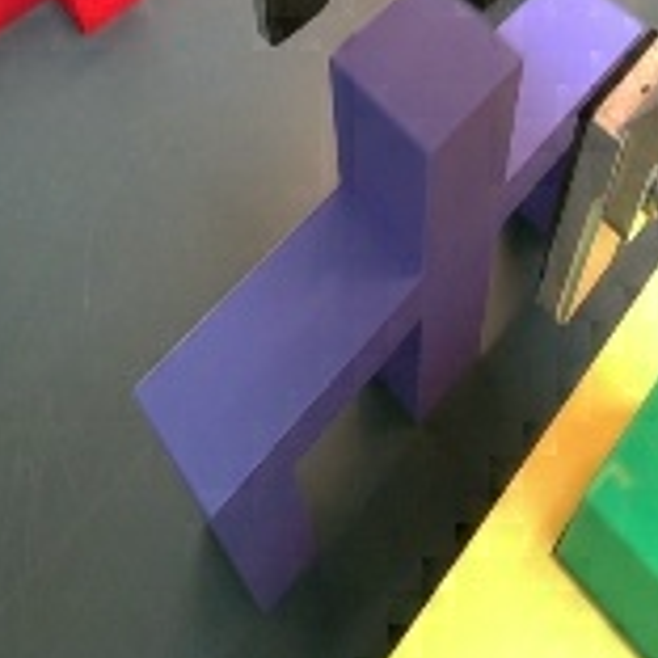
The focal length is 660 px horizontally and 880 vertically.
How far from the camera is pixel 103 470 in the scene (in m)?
0.220

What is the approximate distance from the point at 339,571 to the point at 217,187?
12.2 cm

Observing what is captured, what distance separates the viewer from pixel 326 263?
160 millimetres

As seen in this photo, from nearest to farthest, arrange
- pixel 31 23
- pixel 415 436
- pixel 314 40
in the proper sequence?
pixel 415 436, pixel 314 40, pixel 31 23

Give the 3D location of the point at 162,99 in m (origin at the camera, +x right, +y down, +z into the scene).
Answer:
(-0.071, -0.074, 0.282)

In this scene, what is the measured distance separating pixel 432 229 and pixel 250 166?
0.132m

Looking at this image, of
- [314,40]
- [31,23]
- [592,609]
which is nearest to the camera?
[592,609]

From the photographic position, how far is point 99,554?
0.686ft

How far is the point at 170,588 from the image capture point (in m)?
0.203

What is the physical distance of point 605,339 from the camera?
0.219 m

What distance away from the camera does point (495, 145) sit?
0.485 ft

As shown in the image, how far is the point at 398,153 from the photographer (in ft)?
0.451

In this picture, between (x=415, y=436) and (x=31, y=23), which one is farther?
(x=31, y=23)

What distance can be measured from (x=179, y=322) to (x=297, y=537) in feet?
0.274

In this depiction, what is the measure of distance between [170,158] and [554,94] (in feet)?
0.514

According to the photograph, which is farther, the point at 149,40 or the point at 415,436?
the point at 149,40

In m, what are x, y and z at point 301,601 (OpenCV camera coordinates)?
(-0.008, 0.059, 0.197)

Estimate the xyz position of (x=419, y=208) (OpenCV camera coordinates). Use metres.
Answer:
(0.020, -0.020, 0.141)

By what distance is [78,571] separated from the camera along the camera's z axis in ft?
0.682

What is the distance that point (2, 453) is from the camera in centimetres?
22.5

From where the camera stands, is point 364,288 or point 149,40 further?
point 149,40

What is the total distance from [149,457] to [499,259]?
13.0 cm

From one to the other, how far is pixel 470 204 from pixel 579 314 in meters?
0.089
